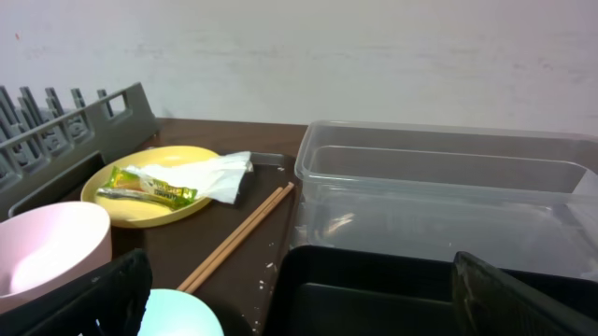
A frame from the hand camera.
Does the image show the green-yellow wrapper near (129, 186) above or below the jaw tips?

In the image, the green-yellow wrapper near (129, 186) is above the jaw tips.

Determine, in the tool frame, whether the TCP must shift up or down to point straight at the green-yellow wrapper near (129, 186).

The gripper should go down.

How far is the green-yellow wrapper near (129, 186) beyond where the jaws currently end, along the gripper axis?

27.3 cm.

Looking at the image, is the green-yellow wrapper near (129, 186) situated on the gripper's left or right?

Looks like left.

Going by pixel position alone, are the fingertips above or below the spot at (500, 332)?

The fingertips appear above the spot at (500, 332) in the image.

